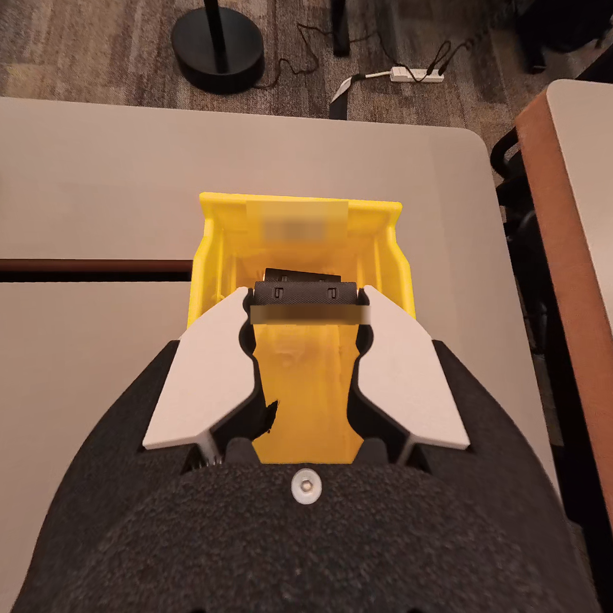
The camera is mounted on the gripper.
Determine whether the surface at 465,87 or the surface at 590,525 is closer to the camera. surface at 590,525
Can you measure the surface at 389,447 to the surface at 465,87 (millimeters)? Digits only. 1793
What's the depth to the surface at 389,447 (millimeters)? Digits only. 67
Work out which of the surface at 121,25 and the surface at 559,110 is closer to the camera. surface at 559,110
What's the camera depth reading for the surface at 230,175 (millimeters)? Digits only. 246
